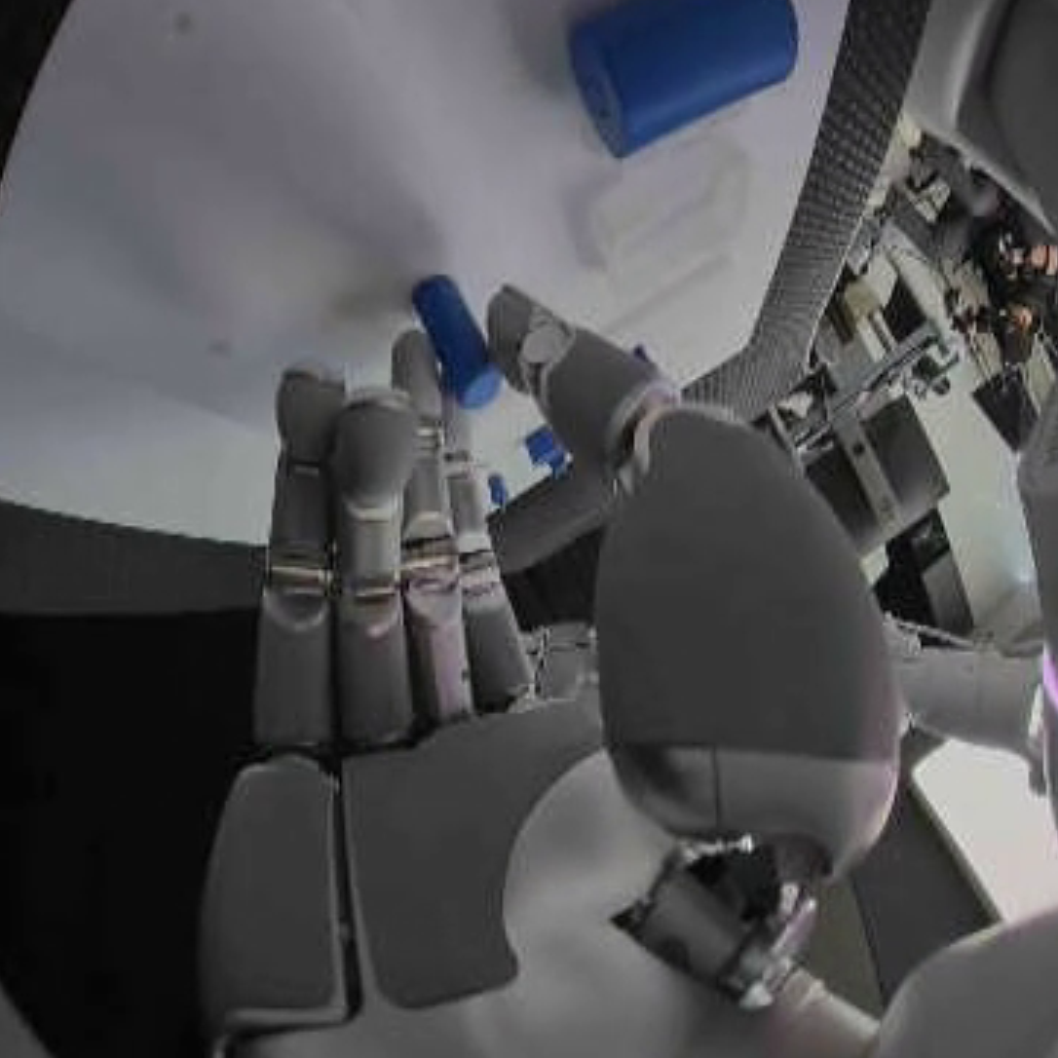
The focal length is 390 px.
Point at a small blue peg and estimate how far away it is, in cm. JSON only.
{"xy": [448, 334], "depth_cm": 11.8}
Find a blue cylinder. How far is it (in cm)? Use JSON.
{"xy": [685, 54], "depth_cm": 7.2}
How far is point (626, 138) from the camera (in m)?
0.087
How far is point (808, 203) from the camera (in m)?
0.195
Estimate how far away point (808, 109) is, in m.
0.128
